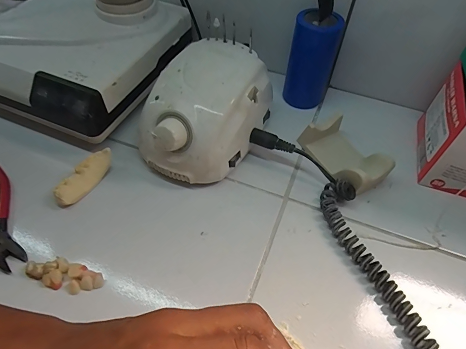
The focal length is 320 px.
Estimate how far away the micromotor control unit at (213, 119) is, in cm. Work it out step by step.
Endpoints: (205, 38), (205, 183)
Physical size ~ 14.8 cm
Size in pixels = 183 - 38 = 145 px
Distance = focal length * physical size / size in pixels = 320 * 14.8 / 145 = 32.7 cm
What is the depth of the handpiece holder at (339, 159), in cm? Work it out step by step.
Endpoints: (309, 124), (378, 184)
Physical size ~ 9.4 cm
Size in pixels = sqrt((378 - 309)**2 + (184 - 124)**2) = 91 px
Distance = focal length * physical size / size in pixels = 320 * 9.4 / 91 = 33.1 cm
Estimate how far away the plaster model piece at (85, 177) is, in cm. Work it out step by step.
Endpoints: (110, 150), (57, 203)
Physical size ~ 7.4 cm
Size in pixels = sqrt((110 - 57)**2 + (203 - 150)**2) = 75 px
Distance = focal length * physical size / size in pixels = 320 * 7.4 / 75 = 31.6 cm
